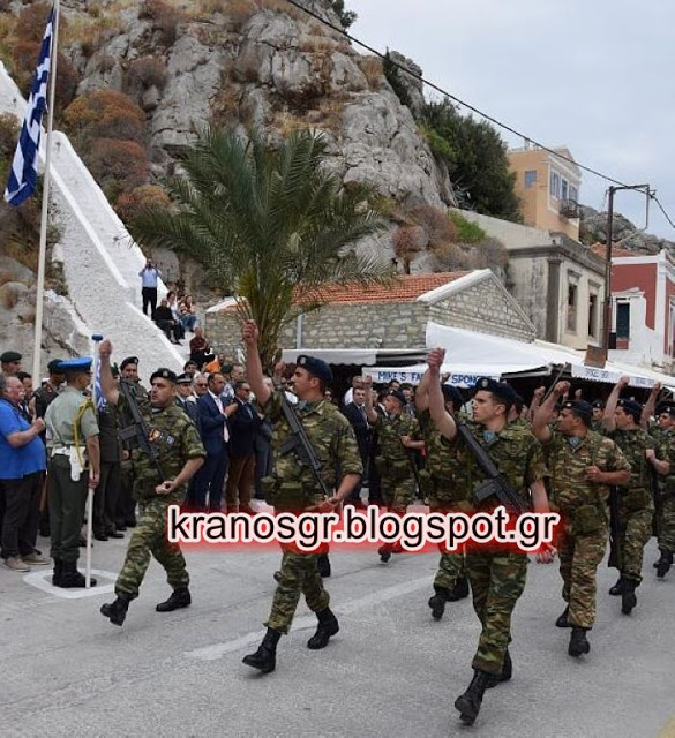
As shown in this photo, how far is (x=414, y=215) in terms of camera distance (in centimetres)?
3198

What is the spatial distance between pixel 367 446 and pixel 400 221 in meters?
20.5

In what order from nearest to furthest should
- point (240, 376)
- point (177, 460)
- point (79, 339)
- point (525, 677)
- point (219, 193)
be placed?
point (525, 677)
point (177, 460)
point (240, 376)
point (219, 193)
point (79, 339)

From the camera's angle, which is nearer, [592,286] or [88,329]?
[88,329]

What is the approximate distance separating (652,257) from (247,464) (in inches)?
1374

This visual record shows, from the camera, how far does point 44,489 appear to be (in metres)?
8.34

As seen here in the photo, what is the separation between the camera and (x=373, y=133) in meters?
33.5

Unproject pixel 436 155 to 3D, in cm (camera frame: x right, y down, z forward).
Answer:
(494, -1065, 3950)

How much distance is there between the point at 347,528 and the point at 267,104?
29.1m

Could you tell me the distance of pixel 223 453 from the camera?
9852mm

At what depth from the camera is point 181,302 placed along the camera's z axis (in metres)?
19.8

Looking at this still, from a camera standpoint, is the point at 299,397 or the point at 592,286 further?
the point at 592,286

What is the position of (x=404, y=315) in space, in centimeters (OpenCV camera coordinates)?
(156, -125, 1853)

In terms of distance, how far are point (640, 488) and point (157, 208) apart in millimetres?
10716

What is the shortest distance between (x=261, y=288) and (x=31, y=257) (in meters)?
8.08

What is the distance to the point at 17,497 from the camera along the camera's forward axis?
7094 millimetres

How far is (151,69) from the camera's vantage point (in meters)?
33.6

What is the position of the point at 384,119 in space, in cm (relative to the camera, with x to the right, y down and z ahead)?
(205, -1080, 3431)

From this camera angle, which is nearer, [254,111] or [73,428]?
[73,428]

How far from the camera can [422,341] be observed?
18.1 meters

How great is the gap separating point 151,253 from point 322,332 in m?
8.39

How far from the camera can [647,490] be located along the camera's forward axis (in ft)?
22.9

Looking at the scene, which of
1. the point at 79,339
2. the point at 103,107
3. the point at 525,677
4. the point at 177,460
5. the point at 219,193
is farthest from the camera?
the point at 103,107
